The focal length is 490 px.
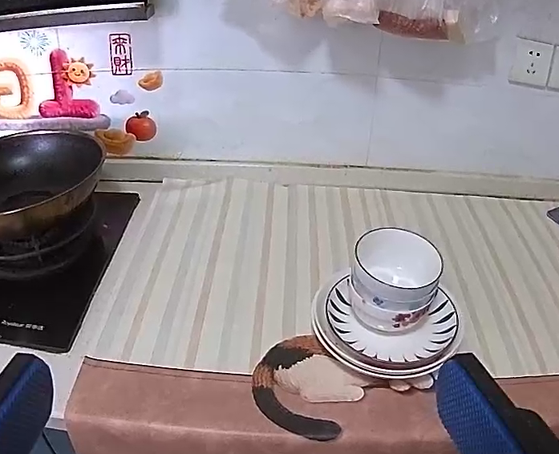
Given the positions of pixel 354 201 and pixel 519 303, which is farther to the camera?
pixel 354 201

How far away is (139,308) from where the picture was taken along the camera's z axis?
631 millimetres

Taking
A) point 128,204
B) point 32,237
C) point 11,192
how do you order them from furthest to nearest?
point 128,204, point 11,192, point 32,237

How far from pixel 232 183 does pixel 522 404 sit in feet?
2.05

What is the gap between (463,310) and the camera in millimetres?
655

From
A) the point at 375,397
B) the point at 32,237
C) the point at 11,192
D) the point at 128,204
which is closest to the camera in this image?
the point at 375,397

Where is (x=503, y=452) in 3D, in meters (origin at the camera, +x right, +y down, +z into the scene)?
(0.045, 0.044, 0.082)

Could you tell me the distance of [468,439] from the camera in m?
0.10

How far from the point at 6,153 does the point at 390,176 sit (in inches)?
27.37

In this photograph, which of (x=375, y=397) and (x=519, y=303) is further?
(x=519, y=303)

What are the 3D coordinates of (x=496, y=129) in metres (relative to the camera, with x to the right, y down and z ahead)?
(0.415, -0.180, 0.851)

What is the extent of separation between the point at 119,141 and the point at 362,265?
534 mm

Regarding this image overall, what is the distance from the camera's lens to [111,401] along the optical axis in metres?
0.50

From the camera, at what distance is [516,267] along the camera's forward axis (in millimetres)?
736

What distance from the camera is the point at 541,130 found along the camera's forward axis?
2.778 ft

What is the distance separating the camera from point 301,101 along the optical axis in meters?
0.83

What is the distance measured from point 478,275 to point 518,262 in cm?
9.3

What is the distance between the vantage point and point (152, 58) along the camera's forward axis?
2.558ft

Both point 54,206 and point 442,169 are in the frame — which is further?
point 442,169

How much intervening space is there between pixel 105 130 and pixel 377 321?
0.60 metres

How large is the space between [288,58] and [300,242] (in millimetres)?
307

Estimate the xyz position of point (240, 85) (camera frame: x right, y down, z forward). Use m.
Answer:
(-0.066, -0.243, 0.814)

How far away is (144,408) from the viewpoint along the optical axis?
49.9cm
